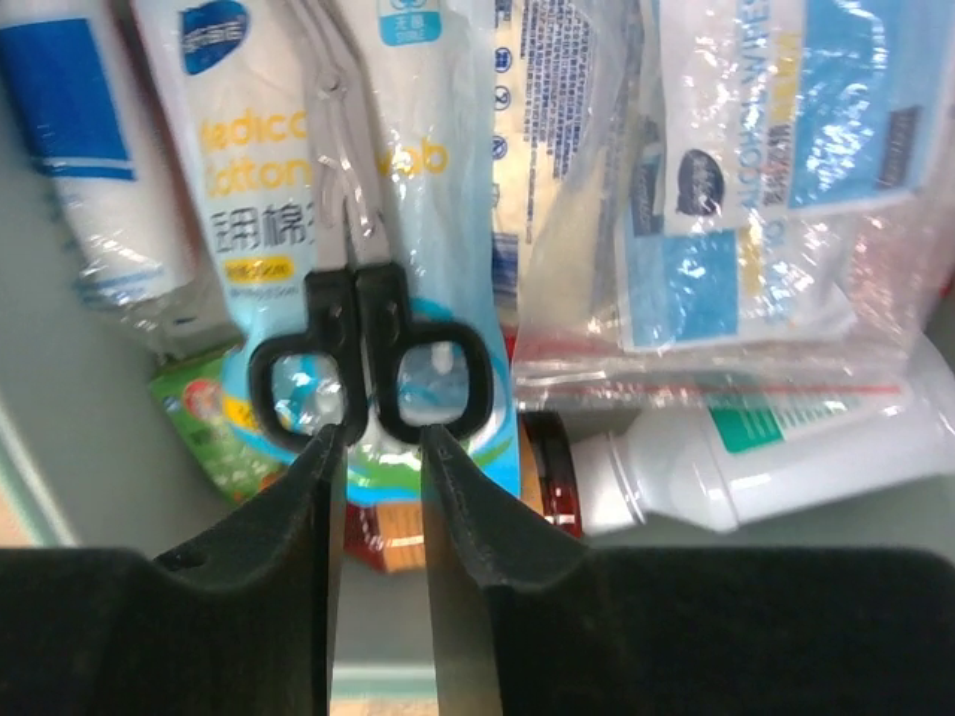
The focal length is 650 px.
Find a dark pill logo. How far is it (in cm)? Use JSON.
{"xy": [700, 179], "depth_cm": 13.4}
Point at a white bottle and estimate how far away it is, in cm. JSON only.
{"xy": [714, 469], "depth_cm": 17.5}
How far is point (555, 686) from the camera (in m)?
0.051
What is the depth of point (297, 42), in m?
0.149
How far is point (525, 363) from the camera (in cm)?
17.1
